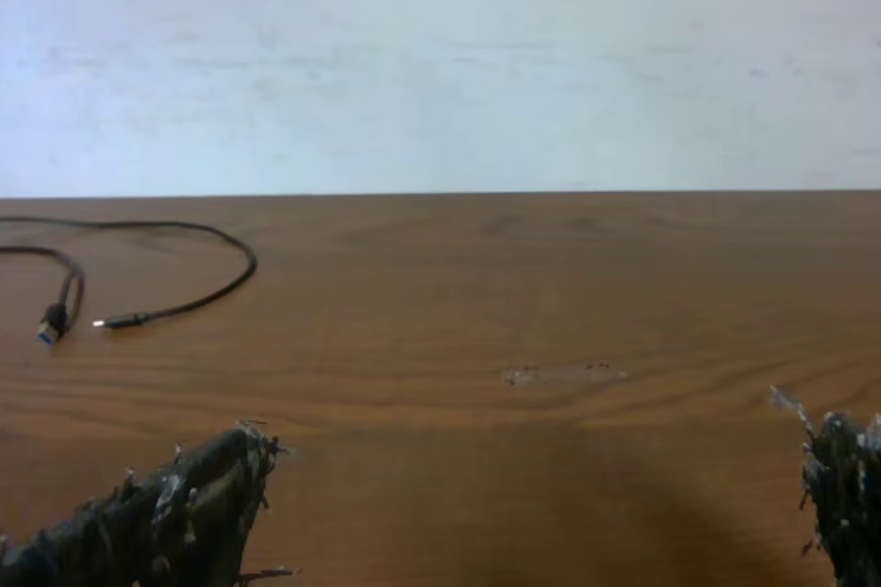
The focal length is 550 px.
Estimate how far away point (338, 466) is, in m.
0.294
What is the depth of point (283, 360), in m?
0.368
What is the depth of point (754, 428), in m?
0.320
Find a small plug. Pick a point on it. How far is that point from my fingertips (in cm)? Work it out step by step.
Where the fingertips would meet: pixel (521, 482), depth ≈ 9.5 cm
Small plug: pixel (54, 318), depth ≈ 38.4 cm
Ahead = object depth − fingertip depth = 38.4 − 9.5 = 28.9 cm
Right of the fingertips ≈ -33.3 cm
Down from the fingertips ≈ -0.9 cm
Distance = √(ahead² + right² + down²) = √(28.9² + (-33.3)² + (-0.9)²) = 44.1 cm
